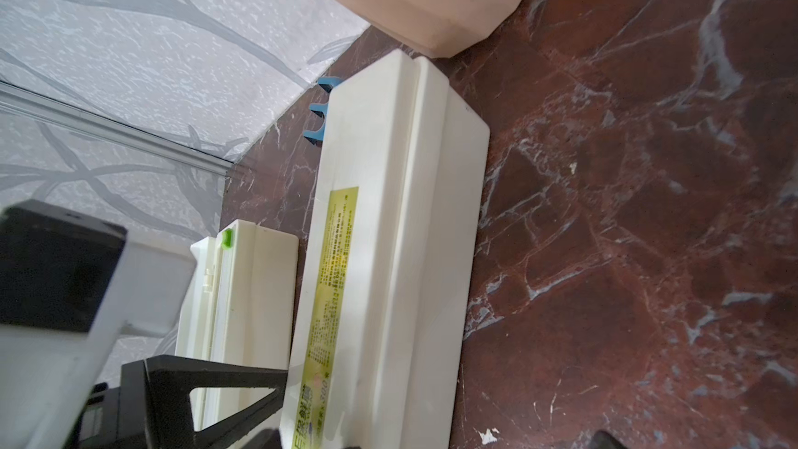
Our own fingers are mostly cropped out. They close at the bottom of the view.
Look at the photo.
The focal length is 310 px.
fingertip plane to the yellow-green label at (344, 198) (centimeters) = 12.3
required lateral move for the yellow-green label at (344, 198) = left
